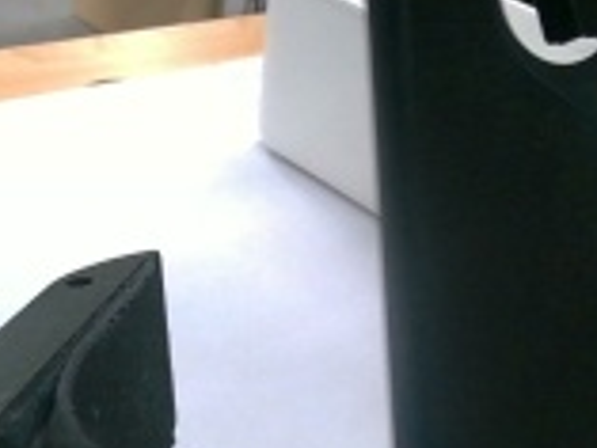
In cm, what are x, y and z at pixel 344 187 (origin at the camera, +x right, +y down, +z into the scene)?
(2.3, -1.7, 39.7)

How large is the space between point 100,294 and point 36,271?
0.250 meters

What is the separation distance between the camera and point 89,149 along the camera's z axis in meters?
0.408

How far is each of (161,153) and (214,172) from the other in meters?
0.028

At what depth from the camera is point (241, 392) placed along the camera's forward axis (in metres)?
0.286

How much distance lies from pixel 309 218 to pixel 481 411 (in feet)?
0.822

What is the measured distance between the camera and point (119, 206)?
0.372 meters

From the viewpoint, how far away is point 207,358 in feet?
0.978

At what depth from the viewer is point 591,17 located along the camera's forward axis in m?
0.135

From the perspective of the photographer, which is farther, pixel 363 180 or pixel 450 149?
pixel 363 180

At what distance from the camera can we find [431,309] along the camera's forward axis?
0.133 m

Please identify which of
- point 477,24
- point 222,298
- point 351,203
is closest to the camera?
point 477,24

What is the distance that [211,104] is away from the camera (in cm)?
46.9

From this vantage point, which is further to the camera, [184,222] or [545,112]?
[184,222]

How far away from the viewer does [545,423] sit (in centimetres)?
14.3

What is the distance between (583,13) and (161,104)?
1.136 feet

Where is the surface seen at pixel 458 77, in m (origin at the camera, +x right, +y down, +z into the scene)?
(0.025, -0.023, 0.130)

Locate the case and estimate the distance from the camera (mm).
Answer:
(568, 328), 141 mm
